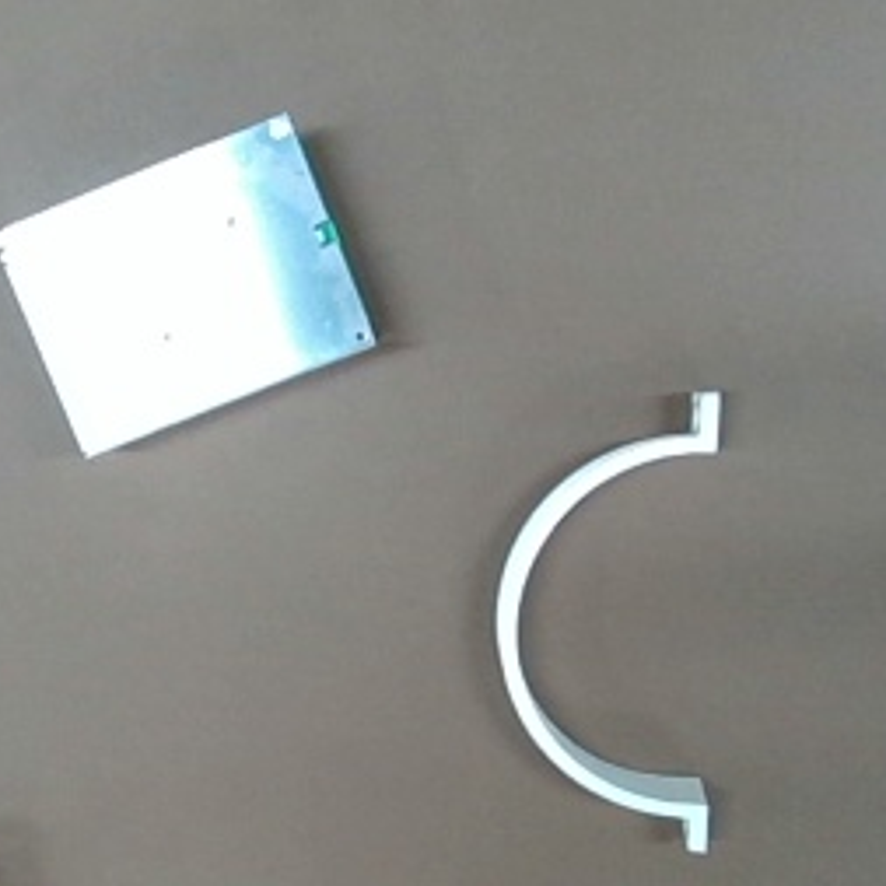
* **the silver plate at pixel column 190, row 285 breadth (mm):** 130
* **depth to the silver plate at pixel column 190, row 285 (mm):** 550
